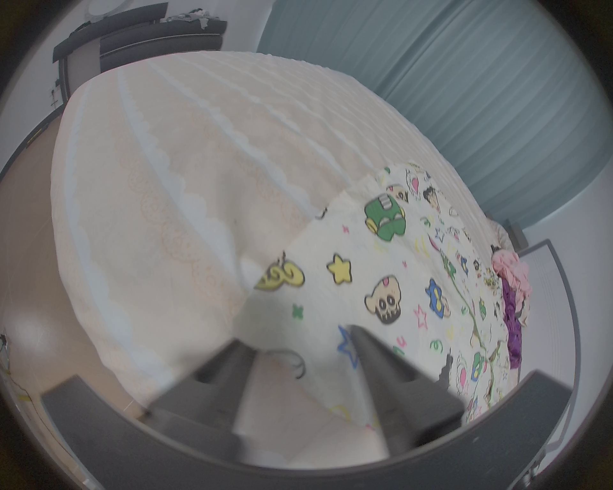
**depth of the point at (210,327)**
Roughly 7.1 centimeters.

**Range to the point at (429,291)?**
Roughly 14.7 centimeters.

**What's the distance to the point at (198,186) from the camera position?**
Roughly 10.0 centimeters.

**Say which is nearer to the lens: the point at (428,245) or the point at (222,302).**
The point at (222,302).

**Looking at this photo, what's the depth of the point at (291,122)?**
Roughly 18.5 centimeters.

